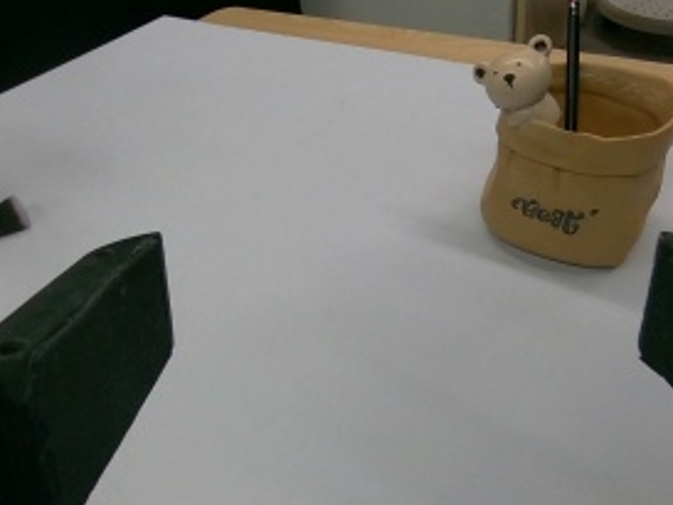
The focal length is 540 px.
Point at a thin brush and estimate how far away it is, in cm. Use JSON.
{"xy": [3, 220], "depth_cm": 35.3}
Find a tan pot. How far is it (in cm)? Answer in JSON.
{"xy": [573, 185], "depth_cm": 23.3}
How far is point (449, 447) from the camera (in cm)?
20.5
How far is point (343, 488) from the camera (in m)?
0.198
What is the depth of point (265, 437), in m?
0.218
